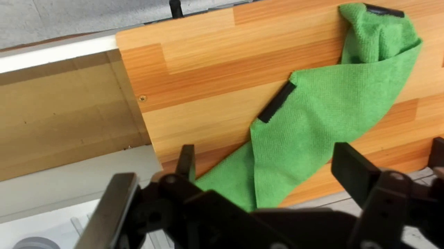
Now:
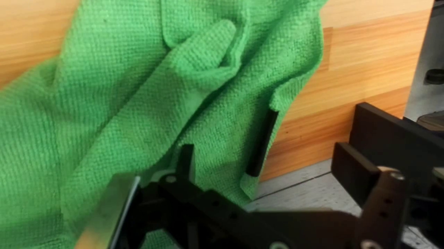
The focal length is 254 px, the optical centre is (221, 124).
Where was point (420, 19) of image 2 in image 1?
out of view
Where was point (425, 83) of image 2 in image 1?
out of view
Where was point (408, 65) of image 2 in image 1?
out of view
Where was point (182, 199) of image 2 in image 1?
on the gripper
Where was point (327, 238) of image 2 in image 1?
on the gripper
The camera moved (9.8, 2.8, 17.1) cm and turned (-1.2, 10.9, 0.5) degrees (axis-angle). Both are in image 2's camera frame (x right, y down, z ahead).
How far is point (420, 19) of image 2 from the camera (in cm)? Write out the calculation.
Match in image 1: out of view, so can't triangulate
Depth ≈ 18.2 cm
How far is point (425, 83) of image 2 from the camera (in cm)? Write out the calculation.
Match in image 1: out of view, so can't triangulate
Depth ≈ 100.5 cm
